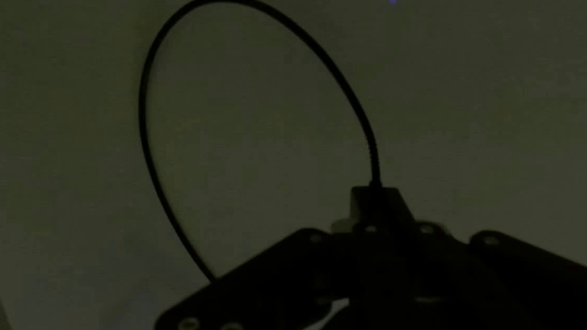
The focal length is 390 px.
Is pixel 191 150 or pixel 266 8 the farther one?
pixel 191 150

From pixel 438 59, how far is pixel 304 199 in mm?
108

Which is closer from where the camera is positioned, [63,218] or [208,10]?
[208,10]

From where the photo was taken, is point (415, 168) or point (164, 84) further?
point (164, 84)

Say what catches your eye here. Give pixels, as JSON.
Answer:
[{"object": "cable", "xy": [142, 105]}]

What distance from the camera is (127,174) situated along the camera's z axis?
0.865 ft

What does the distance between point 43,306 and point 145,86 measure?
236 mm

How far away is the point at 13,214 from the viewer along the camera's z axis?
31.1cm

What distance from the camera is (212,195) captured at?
25.3 centimetres

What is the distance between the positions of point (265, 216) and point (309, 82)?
9.0 cm

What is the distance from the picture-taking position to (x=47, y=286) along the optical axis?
13.06 inches

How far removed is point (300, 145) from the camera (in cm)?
22.2

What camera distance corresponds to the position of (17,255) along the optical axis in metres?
0.328

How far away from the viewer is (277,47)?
20.5 cm

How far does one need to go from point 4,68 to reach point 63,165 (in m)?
0.071

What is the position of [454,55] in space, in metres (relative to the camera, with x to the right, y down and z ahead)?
(0.077, -0.053, 0.183)

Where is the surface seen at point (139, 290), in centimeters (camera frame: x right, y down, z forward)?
(-11.8, 9.6, 30.1)

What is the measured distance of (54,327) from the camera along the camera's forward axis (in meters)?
0.351
